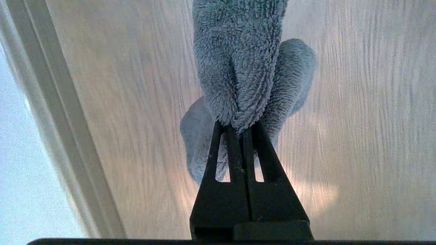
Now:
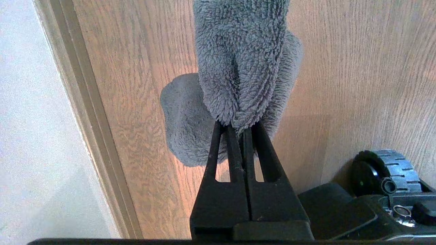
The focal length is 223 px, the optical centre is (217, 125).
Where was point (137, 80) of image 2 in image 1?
[148, 180]
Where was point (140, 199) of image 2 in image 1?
out of view
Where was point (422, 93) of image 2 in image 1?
out of view
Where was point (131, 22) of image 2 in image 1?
[142, 125]
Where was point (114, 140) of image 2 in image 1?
[123, 233]
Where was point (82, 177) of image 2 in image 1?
out of view
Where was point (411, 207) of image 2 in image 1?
out of view
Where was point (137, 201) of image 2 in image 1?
out of view
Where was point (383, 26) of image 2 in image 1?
out of view
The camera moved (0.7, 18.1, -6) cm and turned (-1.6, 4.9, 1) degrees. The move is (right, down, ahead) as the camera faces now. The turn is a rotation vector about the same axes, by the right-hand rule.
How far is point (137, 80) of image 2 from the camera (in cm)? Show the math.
Same point in image 1: (148, 180)
Lens distortion: small
Corrected for the turn = (148, 180) rotated by (1.6, -4.9, -1) degrees = (128, 176)
Disparity in y = 176 − 80 = 96 px
Pixels from centre = 176 − 125 = 51 px
Depth = (focal length × move down − pixels from centre × move ahead) ÷ disparity = (223 × 18.1 − 51 × (-6)) ÷ 96 = (4036.3 − (-306)) ÷ 96 = 4342.3 ÷ 96 = 45.2 cm
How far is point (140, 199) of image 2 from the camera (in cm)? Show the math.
Same point in image 1: out of view, so can't triangulate
Estimated depth ≈ 58.5 cm
